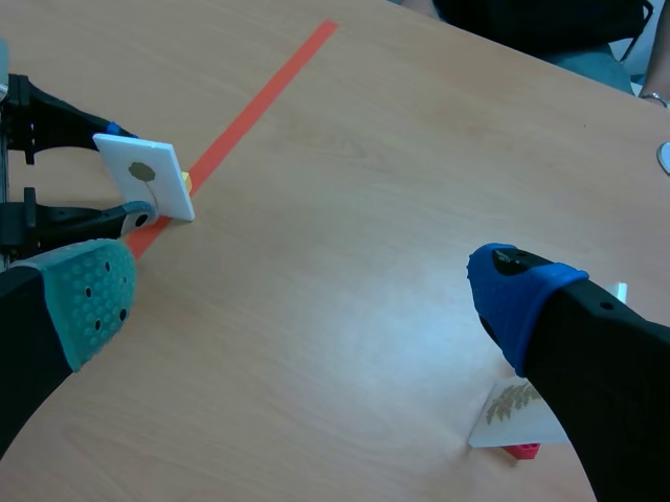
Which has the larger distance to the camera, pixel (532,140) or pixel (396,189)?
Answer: Pixel (532,140).
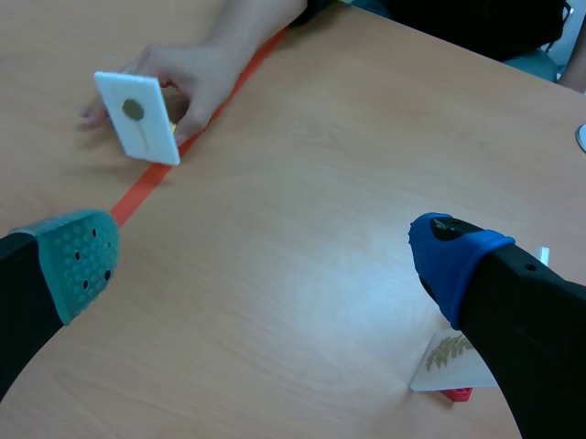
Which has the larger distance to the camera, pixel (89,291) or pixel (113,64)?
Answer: Pixel (113,64).
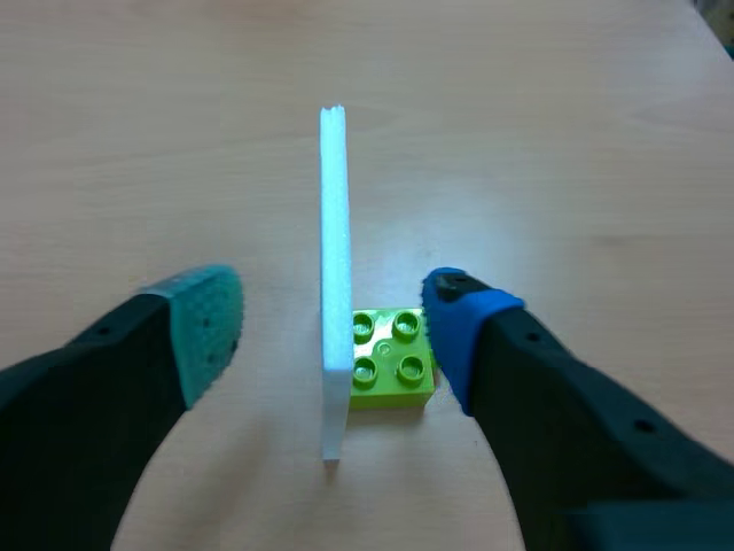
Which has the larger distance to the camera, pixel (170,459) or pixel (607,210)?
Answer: Pixel (607,210).
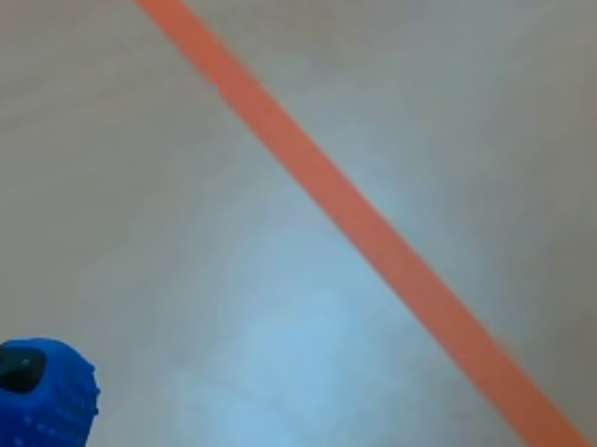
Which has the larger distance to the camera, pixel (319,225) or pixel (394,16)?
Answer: Pixel (394,16).
